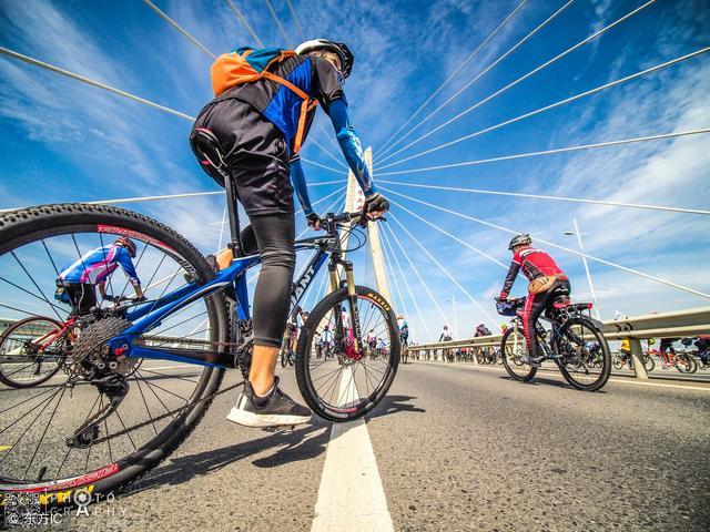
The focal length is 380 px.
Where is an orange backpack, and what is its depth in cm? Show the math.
Position in the image: (256, 71)
Endpoints: (222, 54), (310, 110)
Span in the image = √((310 - 222)² + (110 - 54)²) = 104 px
Physical span ≈ 37.5 cm
Depth = focal length · physical span / span in the image = 380 · 37.5 / 104 = 137.0 cm
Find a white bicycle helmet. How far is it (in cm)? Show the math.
Position in the image: (330, 48)
Endpoints: (302, 42), (354, 61)
Span in the image = √((354 - 302)² + (61 - 42)²) = 55 px
Physical span ≈ 23.5 cm
Depth = focal length · physical span / span in the image = 380 · 23.5 / 55 = 162.4 cm
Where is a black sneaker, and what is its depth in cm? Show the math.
Position in the image: (269, 410)
Endpoints: (232, 408), (312, 412)
Span in the image = √((312 - 232)² + (412 - 408)²) = 80 px
Physical span ≈ 25.8 cm
Depth = focal length · physical span / span in the image = 380 · 25.8 / 80 = 122.5 cm
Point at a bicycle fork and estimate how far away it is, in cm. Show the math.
Position in the image: (350, 302)
Endpoints: (340, 261), (361, 357)
Span in the image = √((361 - 340)² + (357 - 261)²) = 98 px
Physical span ≈ 48.4 cm
Depth = focal length · physical span / span in the image = 380 · 48.4 / 98 = 187.7 cm
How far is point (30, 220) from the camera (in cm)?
99.6
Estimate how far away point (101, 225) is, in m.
1.13
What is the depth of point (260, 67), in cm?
136.9
